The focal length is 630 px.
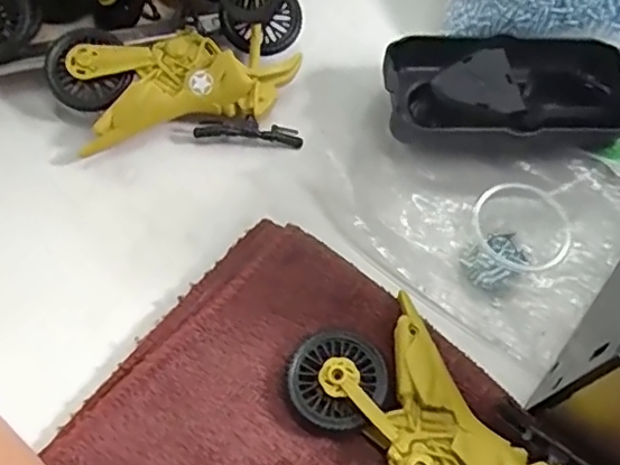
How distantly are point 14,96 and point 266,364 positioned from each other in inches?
7.08

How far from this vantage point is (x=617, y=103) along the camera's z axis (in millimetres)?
288

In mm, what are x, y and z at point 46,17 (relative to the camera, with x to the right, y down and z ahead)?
(-131, -107, 310)

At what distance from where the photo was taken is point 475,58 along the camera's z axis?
0.950 ft

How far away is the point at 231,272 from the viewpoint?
0.839 feet

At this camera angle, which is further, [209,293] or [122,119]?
[122,119]

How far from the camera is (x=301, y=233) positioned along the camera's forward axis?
0.870ft

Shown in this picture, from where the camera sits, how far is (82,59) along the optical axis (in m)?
0.281

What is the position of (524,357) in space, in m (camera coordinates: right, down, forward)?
(0.085, 0.050, 0.254)

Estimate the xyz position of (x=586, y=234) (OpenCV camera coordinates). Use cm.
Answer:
(12.0, 0.1, 28.0)

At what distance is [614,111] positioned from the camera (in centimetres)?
28.8

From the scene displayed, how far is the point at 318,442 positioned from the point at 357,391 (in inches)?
0.98

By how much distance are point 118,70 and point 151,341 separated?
126mm

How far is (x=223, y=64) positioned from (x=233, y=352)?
128 millimetres

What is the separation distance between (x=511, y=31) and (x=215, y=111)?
0.482ft

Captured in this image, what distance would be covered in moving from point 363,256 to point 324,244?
0.057 feet

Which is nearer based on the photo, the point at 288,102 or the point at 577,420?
the point at 577,420

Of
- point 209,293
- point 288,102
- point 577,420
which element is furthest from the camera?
point 288,102

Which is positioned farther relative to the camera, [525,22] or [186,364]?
[525,22]

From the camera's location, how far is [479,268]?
266 mm

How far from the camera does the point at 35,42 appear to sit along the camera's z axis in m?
0.300

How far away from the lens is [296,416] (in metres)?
0.236

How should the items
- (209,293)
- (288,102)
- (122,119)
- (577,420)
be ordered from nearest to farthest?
(577,420) → (209,293) → (122,119) → (288,102)
